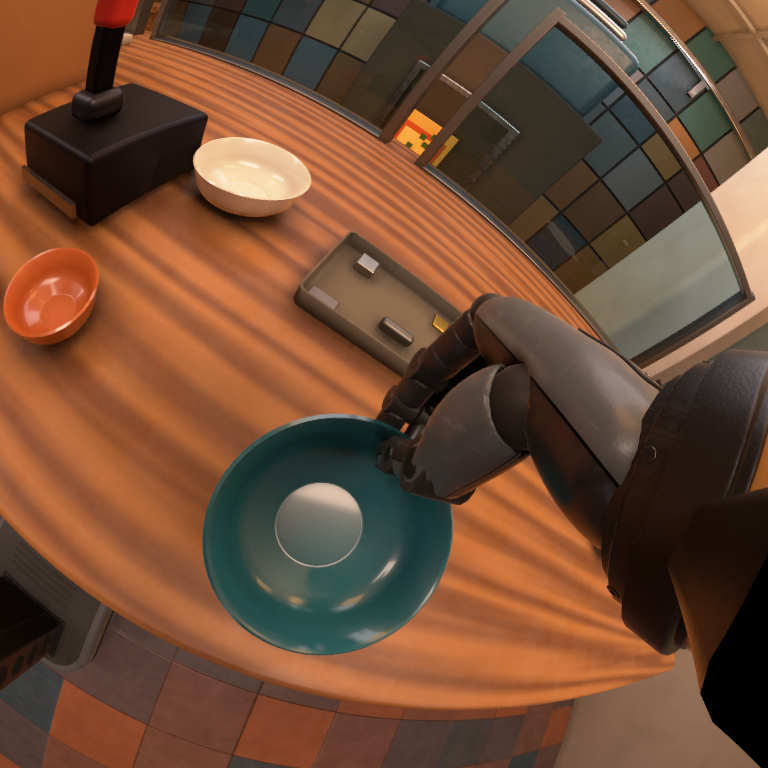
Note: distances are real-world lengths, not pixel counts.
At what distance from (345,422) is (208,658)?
0.233 metres

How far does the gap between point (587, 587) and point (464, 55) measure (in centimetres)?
234.5

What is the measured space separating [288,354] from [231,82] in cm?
86.3

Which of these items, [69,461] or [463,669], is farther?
[463,669]

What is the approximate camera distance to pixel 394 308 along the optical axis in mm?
457

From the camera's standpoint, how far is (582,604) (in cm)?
41.3

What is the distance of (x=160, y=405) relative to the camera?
0.246 m

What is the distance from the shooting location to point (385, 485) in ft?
0.664

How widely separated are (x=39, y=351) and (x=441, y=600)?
0.475m

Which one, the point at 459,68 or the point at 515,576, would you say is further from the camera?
the point at 459,68

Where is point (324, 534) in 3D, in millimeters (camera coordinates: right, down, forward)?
(-37, 93, 190)

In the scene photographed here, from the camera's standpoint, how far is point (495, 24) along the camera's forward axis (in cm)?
100.7

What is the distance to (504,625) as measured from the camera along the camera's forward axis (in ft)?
1.065

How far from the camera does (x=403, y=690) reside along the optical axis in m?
0.233

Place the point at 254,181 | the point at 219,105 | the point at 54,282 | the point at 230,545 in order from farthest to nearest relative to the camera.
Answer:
the point at 219,105
the point at 254,181
the point at 54,282
the point at 230,545

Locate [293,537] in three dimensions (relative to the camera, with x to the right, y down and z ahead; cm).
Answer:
(-5.5, 9.3, 18.2)

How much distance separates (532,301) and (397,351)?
52.2 cm

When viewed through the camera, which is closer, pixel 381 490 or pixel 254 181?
pixel 381 490

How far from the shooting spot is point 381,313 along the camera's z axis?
438 millimetres

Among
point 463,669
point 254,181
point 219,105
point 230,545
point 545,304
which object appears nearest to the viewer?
point 230,545

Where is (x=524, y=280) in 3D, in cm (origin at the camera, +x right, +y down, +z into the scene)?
(37.3, -27.5, 80.3)

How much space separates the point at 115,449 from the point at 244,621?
185 millimetres

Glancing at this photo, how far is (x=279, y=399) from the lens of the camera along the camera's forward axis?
313 millimetres
